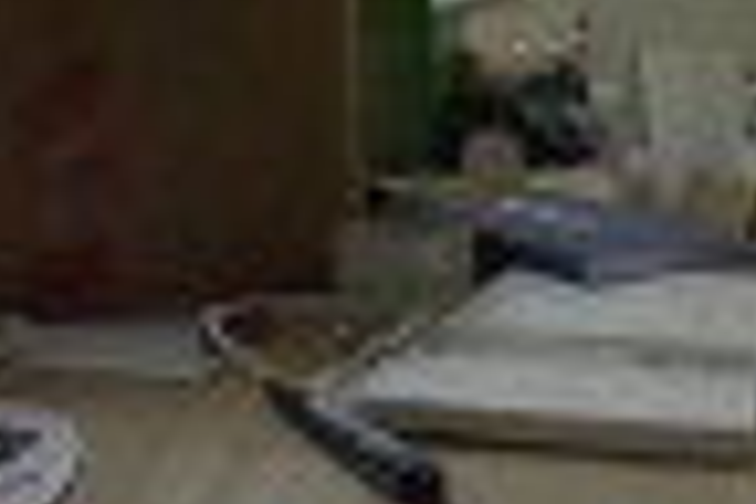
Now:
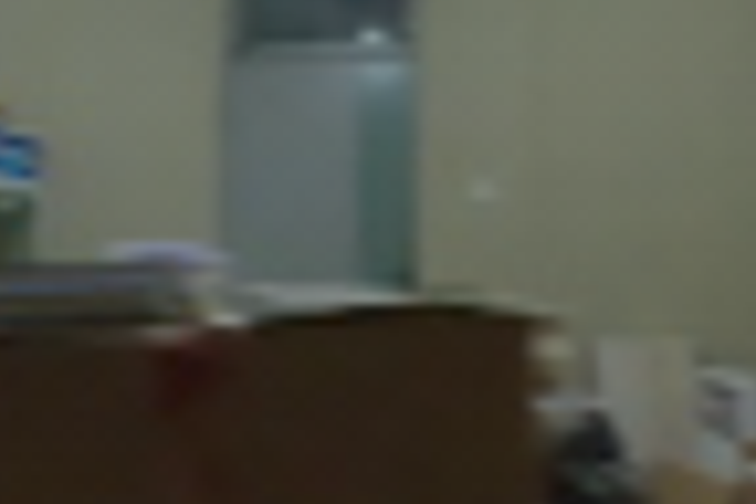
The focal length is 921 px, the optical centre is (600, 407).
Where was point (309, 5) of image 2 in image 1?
out of view
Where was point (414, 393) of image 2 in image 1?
out of view
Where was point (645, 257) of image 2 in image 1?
out of view
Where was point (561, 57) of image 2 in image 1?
out of view
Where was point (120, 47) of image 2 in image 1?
out of view
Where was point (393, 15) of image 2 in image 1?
out of view
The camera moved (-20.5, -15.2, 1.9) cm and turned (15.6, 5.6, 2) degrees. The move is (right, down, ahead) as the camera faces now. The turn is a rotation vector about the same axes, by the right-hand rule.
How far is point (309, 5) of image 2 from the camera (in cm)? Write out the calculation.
Same point in image 1: out of view, so can't triangulate
Depth ~ 365.7 cm
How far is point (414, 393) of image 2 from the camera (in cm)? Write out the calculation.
Same point in image 1: out of view, so can't triangulate
Depth ~ 54.9 cm
